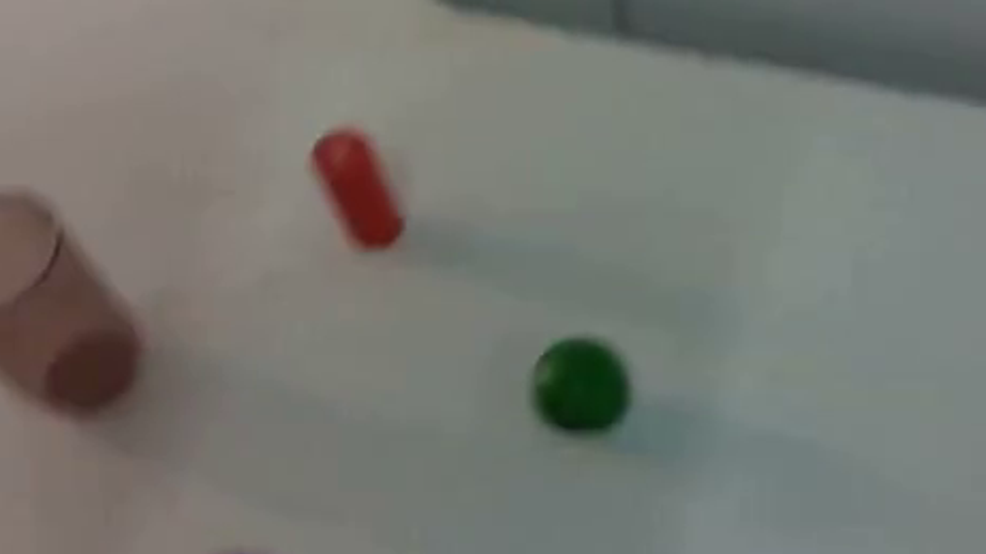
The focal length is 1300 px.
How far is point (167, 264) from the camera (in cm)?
66.9
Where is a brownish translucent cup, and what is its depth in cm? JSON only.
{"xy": [43, 321], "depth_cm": 56.2}
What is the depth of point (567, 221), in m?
0.657
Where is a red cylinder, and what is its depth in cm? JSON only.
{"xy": [343, 152], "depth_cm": 61.0}
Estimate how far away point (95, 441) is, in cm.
61.4
